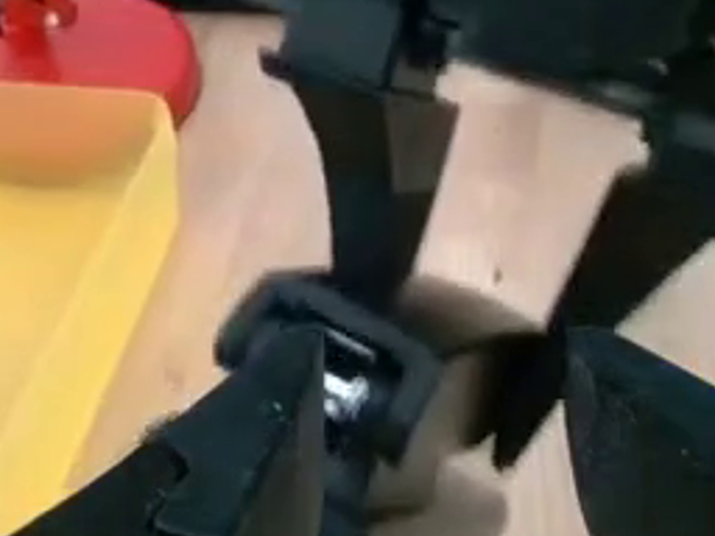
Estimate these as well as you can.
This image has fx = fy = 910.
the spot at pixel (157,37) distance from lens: 51.8cm.
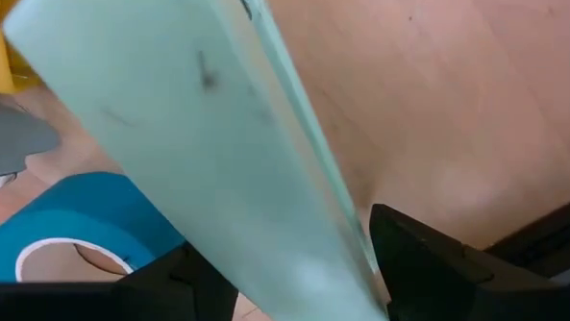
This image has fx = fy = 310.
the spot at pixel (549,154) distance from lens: 10.5cm.
